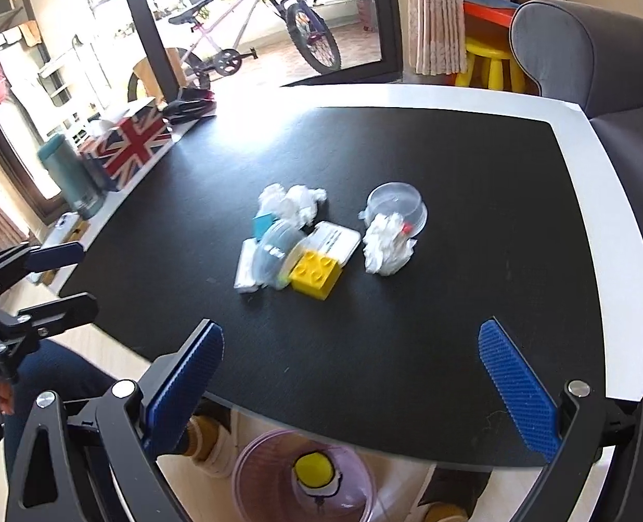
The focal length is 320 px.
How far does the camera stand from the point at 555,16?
314 mm

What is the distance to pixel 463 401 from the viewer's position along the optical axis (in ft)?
0.633

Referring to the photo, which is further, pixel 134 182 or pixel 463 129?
pixel 134 182

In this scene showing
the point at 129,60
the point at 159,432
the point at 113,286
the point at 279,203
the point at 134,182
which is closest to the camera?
the point at 159,432

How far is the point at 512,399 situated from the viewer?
8.0 cm

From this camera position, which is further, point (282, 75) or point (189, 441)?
point (282, 75)

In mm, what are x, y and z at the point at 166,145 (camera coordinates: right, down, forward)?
(-306, -215, 540)

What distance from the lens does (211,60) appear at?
4.497 feet

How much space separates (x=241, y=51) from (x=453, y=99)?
4.798ft

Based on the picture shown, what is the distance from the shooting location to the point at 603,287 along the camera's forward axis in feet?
0.662

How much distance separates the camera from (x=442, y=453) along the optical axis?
175mm

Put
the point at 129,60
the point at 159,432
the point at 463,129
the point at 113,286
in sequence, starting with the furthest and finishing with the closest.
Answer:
1. the point at 129,60
2. the point at 463,129
3. the point at 113,286
4. the point at 159,432

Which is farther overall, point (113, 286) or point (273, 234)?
point (113, 286)

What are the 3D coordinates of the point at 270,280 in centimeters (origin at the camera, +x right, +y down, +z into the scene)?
(-4.3, 1.6, 26.5)

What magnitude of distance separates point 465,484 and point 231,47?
193.9 centimetres

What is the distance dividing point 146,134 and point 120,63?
2788 millimetres

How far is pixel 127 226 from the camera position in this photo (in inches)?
16.08

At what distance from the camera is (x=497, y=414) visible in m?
0.180

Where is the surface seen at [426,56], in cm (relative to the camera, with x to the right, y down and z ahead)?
(43.5, -86.7, 110.9)

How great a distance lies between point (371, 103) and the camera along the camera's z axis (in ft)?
1.511

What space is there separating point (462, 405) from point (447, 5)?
4.489ft

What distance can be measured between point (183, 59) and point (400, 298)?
1.698m

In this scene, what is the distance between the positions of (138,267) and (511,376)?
391mm
